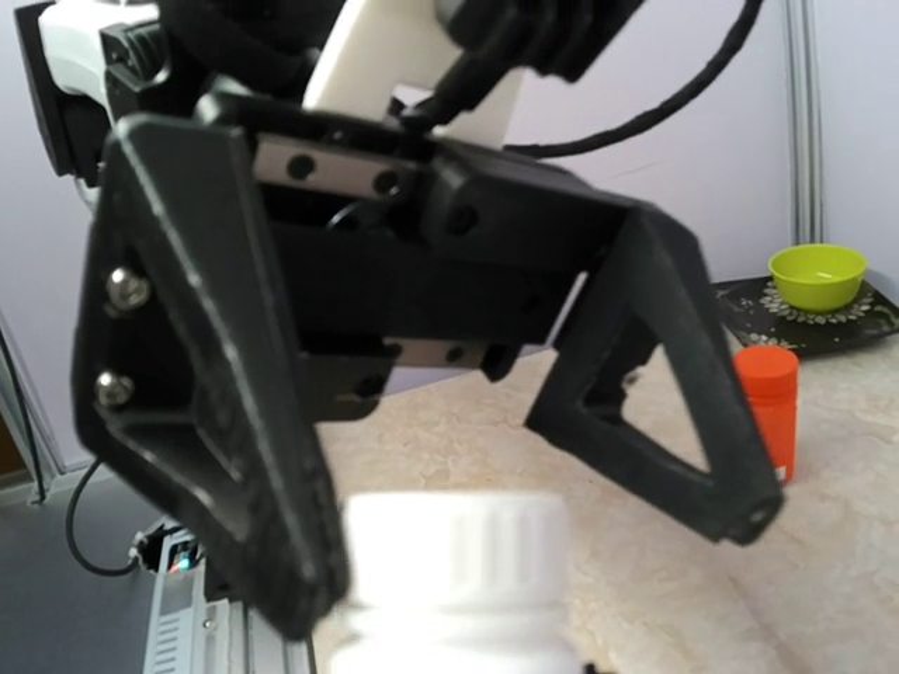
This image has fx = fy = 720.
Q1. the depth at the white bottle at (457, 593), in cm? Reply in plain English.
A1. The camera sees the white bottle at (457, 593) at a depth of 7.4 centimetres.

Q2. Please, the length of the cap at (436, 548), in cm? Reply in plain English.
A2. At full length, the cap at (436, 548) measures close to 2.6 centimetres.

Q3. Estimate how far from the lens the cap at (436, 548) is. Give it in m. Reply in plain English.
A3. Measured from the camera, the cap at (436, 548) is 0.076 metres away.

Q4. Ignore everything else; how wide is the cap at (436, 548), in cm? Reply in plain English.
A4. The real-world width of the cap at (436, 548) is close to 1.3 centimetres.

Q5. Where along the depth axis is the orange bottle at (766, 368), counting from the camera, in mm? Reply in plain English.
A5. The depth of the orange bottle at (766, 368) is 510 millimetres.

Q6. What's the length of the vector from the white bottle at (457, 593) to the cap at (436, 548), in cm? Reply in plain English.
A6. The white bottle at (457, 593) and the cap at (436, 548) sit about 0.5 centimetres from each other.

